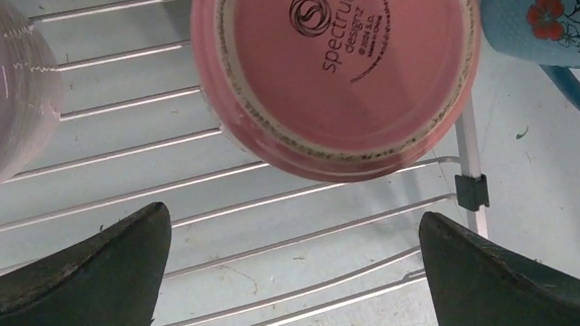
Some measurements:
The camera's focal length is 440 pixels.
### Which way does the blue mug travel if it's shoved inward, toward the photo's middle, right or left?
Left

### If the blue mug were pushed a little toward the left edge of the frame, would it get farther from the centre?
No

### Would the blue mug need a longer hook than the pink cup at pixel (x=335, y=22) to pull it in to the camera?
Yes

### If a fog effect that thickens with distance were added to this image, which of the blue mug or the pink cup would stay more clearly visible?
The pink cup

